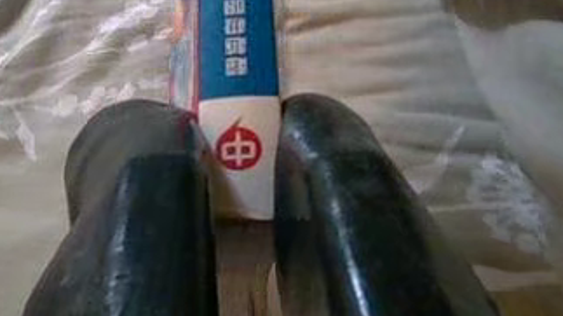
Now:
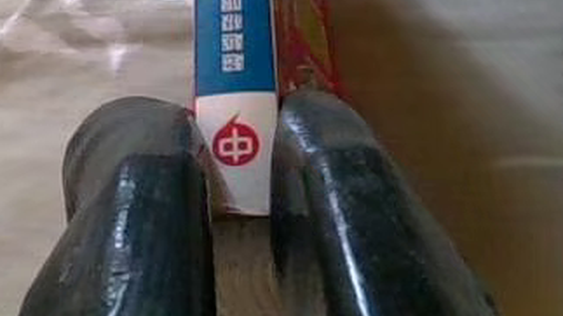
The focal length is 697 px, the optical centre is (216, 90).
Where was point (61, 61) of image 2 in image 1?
out of view
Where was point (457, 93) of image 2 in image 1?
hidden
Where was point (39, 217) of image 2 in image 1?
out of view
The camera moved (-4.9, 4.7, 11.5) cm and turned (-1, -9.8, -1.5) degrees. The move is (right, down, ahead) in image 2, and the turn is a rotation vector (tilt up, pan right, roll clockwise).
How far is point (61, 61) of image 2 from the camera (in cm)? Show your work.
In image 1: out of view, so can't triangulate
Depth by eye ≈ 29.9 cm
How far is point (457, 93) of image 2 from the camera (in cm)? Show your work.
In image 1: hidden, so can't triangulate
Depth by eye ≈ 22.9 cm
